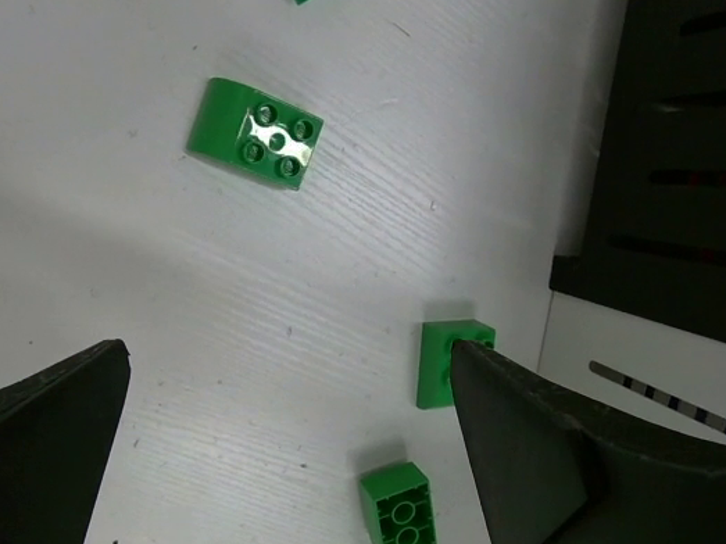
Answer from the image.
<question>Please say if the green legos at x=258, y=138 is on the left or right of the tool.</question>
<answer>Left</answer>
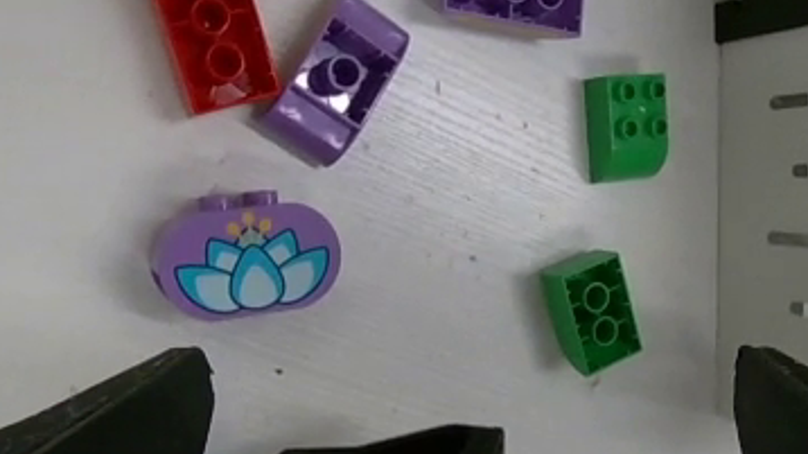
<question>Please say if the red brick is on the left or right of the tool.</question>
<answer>Left</answer>
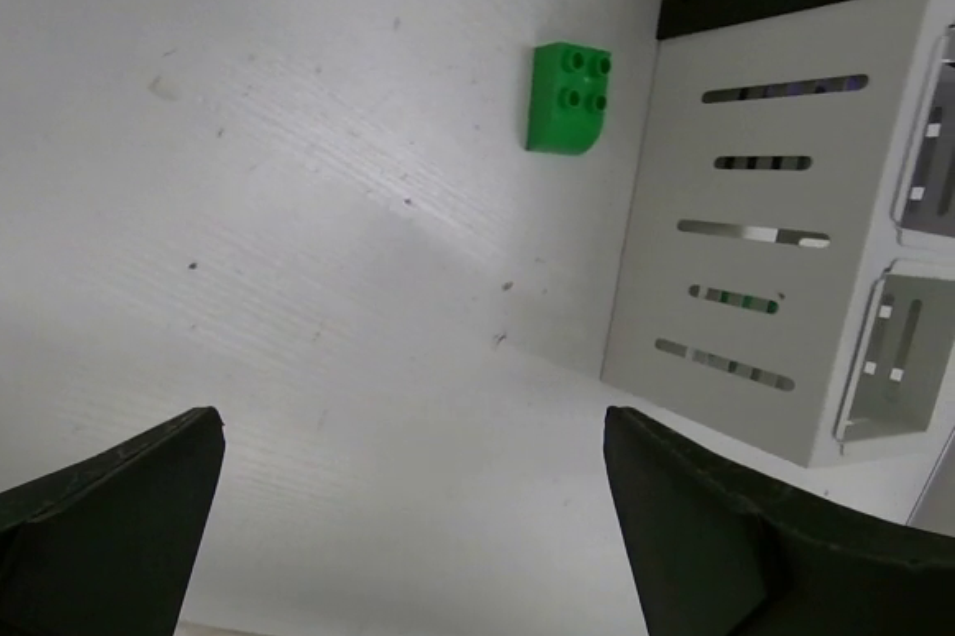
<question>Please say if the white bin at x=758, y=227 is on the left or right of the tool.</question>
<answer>Right</answer>
